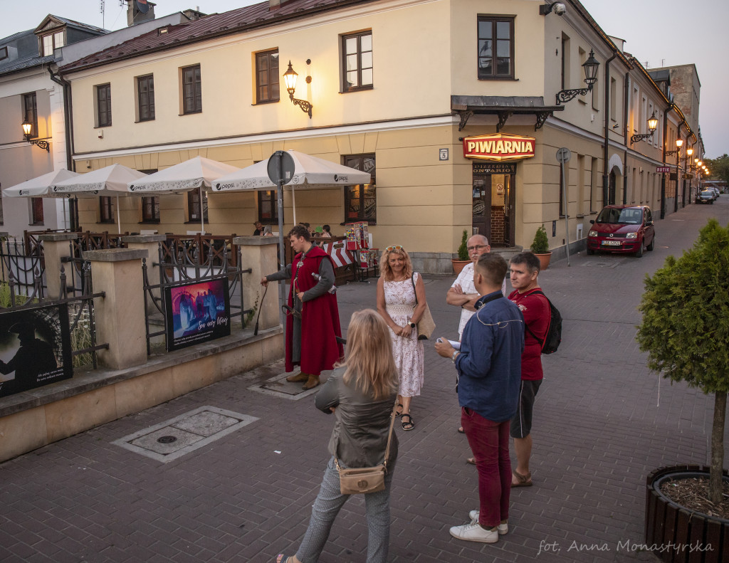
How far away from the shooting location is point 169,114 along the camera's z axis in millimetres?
21234

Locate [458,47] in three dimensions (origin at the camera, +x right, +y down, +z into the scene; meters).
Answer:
(2.52, -6.27, 15.53)

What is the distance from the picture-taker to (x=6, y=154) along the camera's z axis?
26.2 metres

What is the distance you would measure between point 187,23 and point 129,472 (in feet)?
74.2

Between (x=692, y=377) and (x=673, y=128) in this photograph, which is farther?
(x=673, y=128)

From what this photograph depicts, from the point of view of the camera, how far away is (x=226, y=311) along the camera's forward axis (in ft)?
24.5

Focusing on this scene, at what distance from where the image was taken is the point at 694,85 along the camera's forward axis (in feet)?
234

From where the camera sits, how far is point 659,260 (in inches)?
724

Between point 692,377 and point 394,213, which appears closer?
point 692,377

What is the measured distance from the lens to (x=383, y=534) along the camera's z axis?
3.31m

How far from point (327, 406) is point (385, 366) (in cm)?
40

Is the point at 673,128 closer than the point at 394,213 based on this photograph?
No

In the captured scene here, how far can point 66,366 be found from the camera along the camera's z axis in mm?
5637

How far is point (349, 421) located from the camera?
125 inches

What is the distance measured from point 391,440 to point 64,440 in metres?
3.77

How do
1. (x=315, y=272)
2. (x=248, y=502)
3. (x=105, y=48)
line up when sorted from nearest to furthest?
(x=248, y=502) < (x=315, y=272) < (x=105, y=48)

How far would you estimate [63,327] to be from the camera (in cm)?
555

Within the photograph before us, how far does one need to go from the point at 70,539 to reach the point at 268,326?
4.47 meters

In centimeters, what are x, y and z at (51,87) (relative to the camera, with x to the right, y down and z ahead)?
(-1315, -814, 2439)

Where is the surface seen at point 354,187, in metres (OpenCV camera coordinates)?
(-0.31, -2.85, 17.58)

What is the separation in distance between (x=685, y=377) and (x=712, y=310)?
453 millimetres

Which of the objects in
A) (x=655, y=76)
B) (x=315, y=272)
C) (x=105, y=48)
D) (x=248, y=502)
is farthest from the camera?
(x=655, y=76)

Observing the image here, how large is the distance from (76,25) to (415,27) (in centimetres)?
1769
